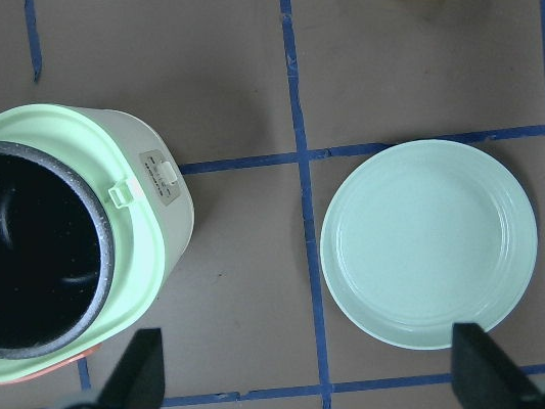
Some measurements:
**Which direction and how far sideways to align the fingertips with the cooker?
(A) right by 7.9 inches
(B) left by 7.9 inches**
B

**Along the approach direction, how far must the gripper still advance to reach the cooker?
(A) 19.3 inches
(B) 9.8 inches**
B

